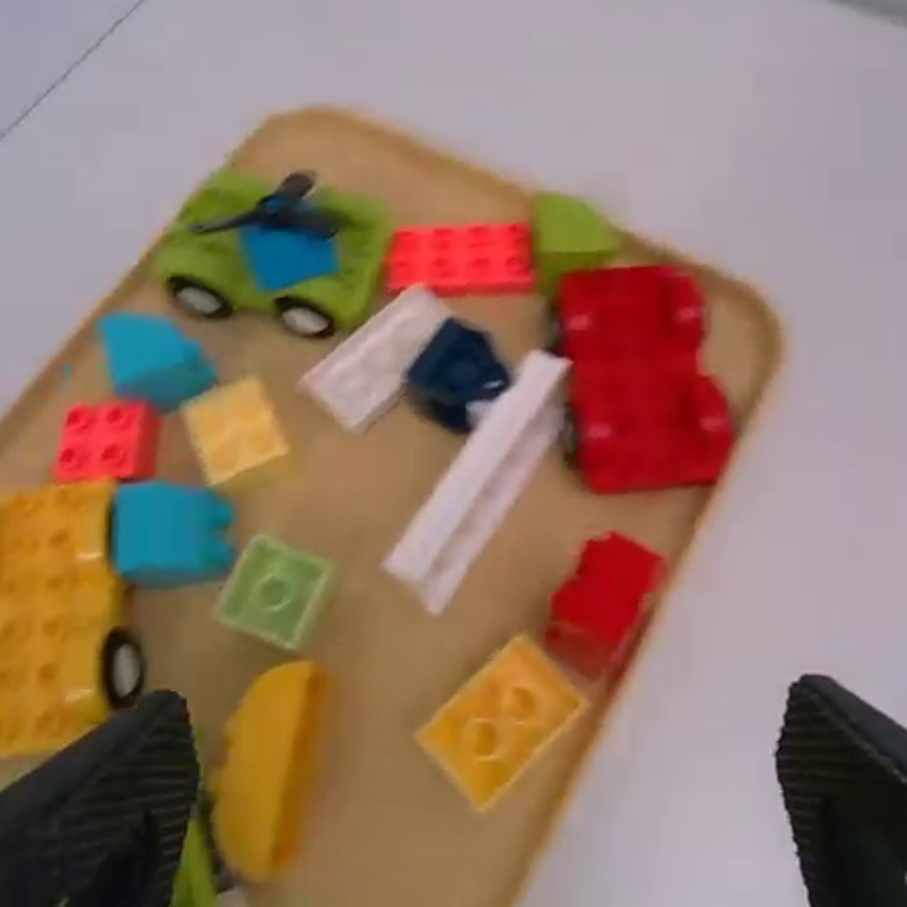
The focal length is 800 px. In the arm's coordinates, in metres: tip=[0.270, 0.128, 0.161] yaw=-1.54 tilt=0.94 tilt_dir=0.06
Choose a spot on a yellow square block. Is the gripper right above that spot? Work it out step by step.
Yellow square block: at (505, 721)
Spot straight below the gripper: (510, 812)
Error right in the image: about -0.001 m
Error up in the image: about 0.027 m
Image right, in the arm's axes = (cos(yaw), sin(yaw)) = (cos(-1.54), sin(-1.54)) = (0.031, -1.000)
Image up, in the arm's axes = (-sin(yaw), cos(yaw)) = (1.000, 0.031)
Move = error right * image right + error up * image up = -0.001 * (0.031, -1.000) + 0.027 * (1.000, 0.031) = (0.027, 0.002) m
Goal = tip + move = (0.270, 0.128) + (0.027, 0.002) = (0.297, 0.130) m
Distance to move = sqrt(0.027^2 + 0.002^2) = 0.027 m
Lined up (within 0.02 m)? 0.027 >= 0.02, so no
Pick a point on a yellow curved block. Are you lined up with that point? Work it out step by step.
Yellow curved block: at (271, 764)
Spot straight below the gripper: (510, 812)
Error right in the image: about -0.075 m
Error up in the image: about 0.013 m
Image right, in the arm's axes = (cos(yaw), sin(yaw)) = (cos(-1.54), sin(-1.54)) = (0.031, -1.000)
Image up, in the arm's axes = (-sin(yaw), cos(yaw)) = (1.000, 0.031)
Move = error right * image right + error up * image up = -0.075 * (0.031, -1.000) + 0.013 * (1.000, 0.031) = (0.011, 0.075) m
Goal = tip + move = (0.270, 0.128) + (0.011, 0.075) = (0.281, 0.203) m
Distance to move = sqrt(0.011^2 + 0.075^2) = 0.076 m
Lined up (within 0.02 m)? 0.076 >= 0.02, so no
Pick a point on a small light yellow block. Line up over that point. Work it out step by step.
Small light yellow block: at (234, 431)
Spot straight below the gripper: (510, 812)
Error right in the image: about -0.105 m
Error up in the image: about 0.135 m
Image right, in the arm's axes = (cos(yaw), sin(yaw)) = (cos(-1.54), sin(-1.54)) = (0.031, -1.000)
Image up, in the arm's axes = (-sin(yaw), cos(yaw)) = (1.000, 0.031)
Move = error right * image right + error up * image up = -0.105 * (0.031, -1.000) + 0.135 * (1.000, 0.031) = (0.132, 0.109) m
Goal = tip + move = (0.270, 0.128) + (0.132, 0.109) = (0.402, 0.237) m
Distance to move = sqrt(0.132^2 + 0.109^2) = 0.171 m
Lined up already (within 0.02 m)? 0.171 >= 0.02, so no
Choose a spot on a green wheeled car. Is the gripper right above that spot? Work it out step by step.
Green wheeled car: at (349, 290)
Spot straight below the gripper: (510, 812)
Error right in the image: about -0.063 m
Error up in the image: about 0.198 m
Image right, in the arm's axes = (cos(yaw), sin(yaw)) = (cos(-1.54), sin(-1.54)) = (0.031, -1.000)
Image up, in the arm's axes = (-sin(yaw), cos(yaw)) = (1.000, 0.031)
Move = error right * image right + error up * image up = -0.063 * (0.031, -1.000) + 0.198 * (1.000, 0.031) = (0.196, 0.069) m
Goal = tip + move = (0.270, 0.128) + (0.196, 0.069) = (0.466, 0.197) m
Distance to move = sqrt(0.196^2 + 0.069^2) = 0.208 m
Lined up (within 0.02 m)? 0.208 >= 0.02, so no
